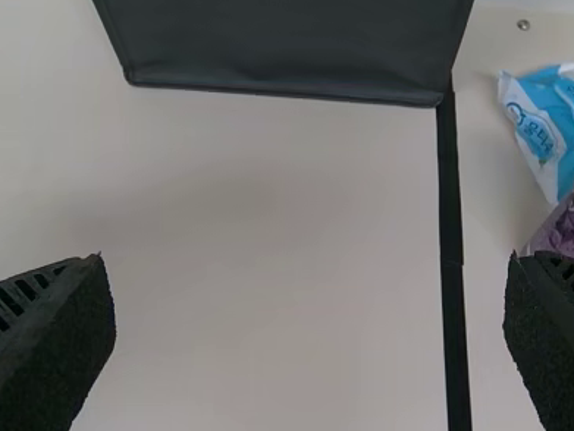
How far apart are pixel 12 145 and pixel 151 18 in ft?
0.539

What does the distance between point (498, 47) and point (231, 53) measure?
264 mm

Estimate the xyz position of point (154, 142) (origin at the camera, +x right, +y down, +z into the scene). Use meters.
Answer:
(-0.112, -0.062, 0.513)

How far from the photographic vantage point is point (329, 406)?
16.14 inches

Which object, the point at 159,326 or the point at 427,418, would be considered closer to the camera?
the point at 427,418

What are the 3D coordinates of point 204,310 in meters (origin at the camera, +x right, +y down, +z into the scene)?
(-0.061, 0.072, 0.445)

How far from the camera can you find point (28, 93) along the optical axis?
53.8cm

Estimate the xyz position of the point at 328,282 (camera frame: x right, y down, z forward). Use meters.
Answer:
(0.033, 0.053, 0.452)

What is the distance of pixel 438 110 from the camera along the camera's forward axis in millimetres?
523

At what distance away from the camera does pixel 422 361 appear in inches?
16.63

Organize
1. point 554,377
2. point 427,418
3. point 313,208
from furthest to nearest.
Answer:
point 313,208 → point 427,418 → point 554,377

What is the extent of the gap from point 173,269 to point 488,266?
251mm

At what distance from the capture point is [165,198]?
48.8 cm

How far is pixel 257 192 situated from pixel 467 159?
187 mm

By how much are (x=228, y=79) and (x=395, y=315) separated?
254mm

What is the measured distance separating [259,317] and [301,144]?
0.159m

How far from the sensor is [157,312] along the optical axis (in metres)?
0.445

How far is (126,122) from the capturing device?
52.3 centimetres

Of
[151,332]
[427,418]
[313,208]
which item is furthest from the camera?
[313,208]

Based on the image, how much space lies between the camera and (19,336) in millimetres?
88

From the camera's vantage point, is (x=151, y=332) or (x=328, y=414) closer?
(x=328, y=414)

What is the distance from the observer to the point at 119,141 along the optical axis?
514mm

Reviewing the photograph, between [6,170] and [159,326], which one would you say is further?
[6,170]
